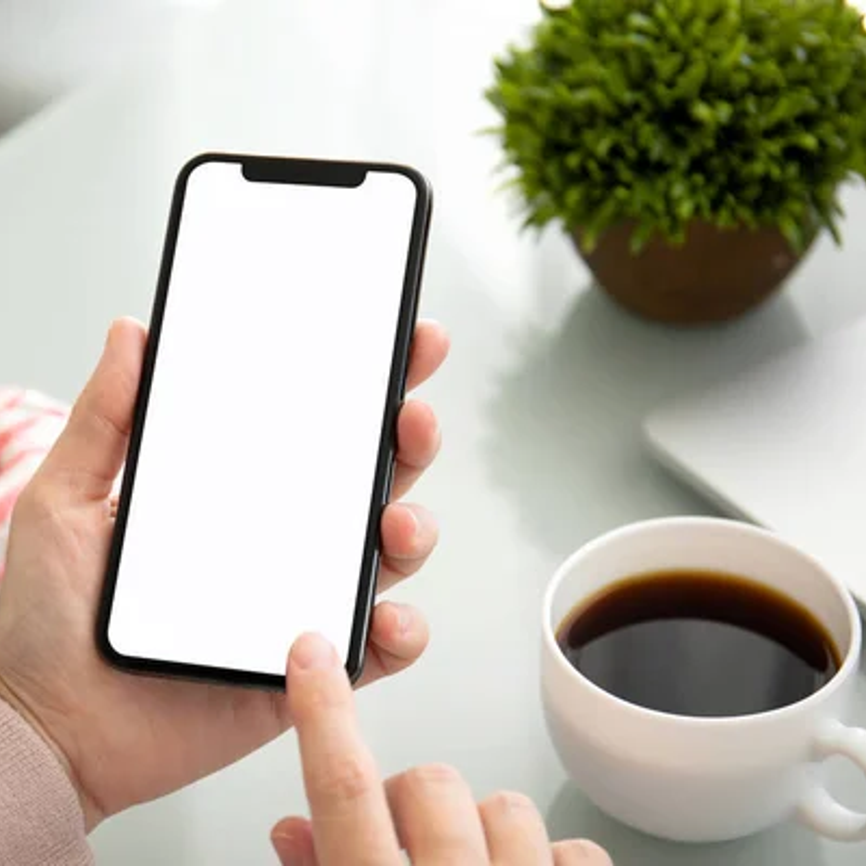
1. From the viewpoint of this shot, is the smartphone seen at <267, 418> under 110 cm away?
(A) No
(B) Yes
(B)
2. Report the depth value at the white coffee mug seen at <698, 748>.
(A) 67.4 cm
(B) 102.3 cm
(A)
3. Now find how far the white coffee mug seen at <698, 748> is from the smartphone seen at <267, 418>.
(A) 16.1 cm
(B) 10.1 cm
(A)
